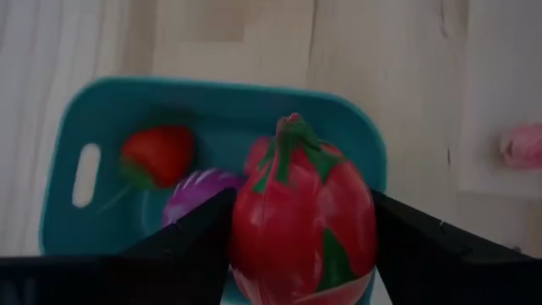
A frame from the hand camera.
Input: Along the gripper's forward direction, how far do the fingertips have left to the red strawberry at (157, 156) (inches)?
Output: 1.7 inches
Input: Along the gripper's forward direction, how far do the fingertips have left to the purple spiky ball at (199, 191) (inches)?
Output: 1.0 inches
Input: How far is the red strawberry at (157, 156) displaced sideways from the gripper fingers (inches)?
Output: left 2.9 inches
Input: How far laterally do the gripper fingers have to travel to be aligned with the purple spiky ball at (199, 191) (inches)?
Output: left 1.8 inches
